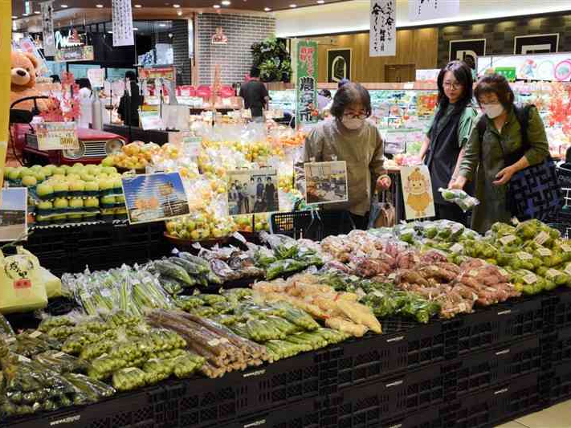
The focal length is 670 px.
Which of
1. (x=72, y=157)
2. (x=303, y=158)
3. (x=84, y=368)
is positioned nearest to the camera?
(x=84, y=368)

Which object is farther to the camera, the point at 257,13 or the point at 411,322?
the point at 257,13

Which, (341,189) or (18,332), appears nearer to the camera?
(18,332)

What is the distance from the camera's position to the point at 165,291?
10.5ft

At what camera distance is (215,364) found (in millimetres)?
2409

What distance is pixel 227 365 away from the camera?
2426 millimetres

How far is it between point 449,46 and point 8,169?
1304 cm

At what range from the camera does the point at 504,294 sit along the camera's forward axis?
3.25 metres

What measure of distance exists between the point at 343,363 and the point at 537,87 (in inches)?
274

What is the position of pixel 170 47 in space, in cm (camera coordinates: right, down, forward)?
(-371, -537, 2157)

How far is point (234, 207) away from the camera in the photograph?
12.5 ft

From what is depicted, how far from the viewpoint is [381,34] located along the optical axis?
28.9 ft

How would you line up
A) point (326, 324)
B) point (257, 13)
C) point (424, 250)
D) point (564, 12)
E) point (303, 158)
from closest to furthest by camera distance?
point (326, 324), point (424, 250), point (303, 158), point (564, 12), point (257, 13)

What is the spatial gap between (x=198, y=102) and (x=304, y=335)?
10.9m

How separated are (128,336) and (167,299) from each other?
55 centimetres

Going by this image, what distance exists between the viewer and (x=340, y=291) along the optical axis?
10.7ft

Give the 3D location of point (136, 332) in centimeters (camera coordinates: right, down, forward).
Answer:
(-57, 46, 258)

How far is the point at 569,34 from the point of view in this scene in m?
13.1

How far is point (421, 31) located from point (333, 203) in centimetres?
1234

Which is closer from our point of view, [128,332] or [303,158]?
[128,332]

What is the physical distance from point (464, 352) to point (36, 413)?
6.27 feet

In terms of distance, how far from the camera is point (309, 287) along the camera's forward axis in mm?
3196

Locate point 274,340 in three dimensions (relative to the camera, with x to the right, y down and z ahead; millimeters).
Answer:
(-44, 500, 2626)
